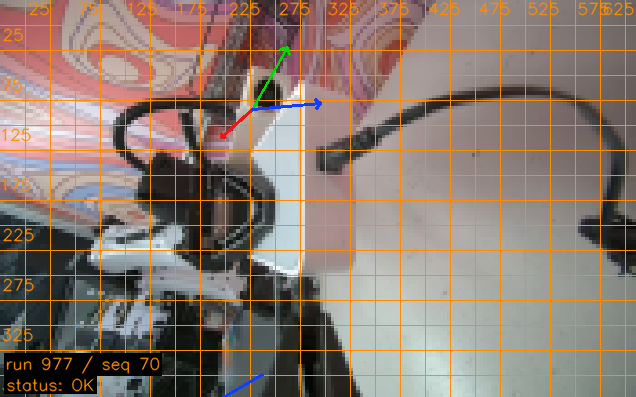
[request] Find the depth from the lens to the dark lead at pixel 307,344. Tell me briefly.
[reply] Approximately 8.4 centimeters.
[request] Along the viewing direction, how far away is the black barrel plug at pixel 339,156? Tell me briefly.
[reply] 7.6 centimeters from the camera.
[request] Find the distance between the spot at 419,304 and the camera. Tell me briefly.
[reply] Somewhere near 29.3 centimeters.
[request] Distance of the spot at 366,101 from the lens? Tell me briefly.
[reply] That's 67.5 centimeters.
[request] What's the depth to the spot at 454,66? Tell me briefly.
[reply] The camera is 40.2 centimeters from the spot at 454,66.
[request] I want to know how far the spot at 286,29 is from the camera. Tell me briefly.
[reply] About 53.2 centimeters from the camera.
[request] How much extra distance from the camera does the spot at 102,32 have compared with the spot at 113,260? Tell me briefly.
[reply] That's about 15.2 centimeters.
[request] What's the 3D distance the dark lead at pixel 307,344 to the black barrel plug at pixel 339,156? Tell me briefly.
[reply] Roughly 6.6 centimeters.
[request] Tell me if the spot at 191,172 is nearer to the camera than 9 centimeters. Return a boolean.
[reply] false
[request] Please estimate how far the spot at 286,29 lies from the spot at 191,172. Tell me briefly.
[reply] They're about 50.8 centimeters apart.
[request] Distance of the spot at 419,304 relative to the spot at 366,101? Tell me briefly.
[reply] roughly 55.9 centimeters
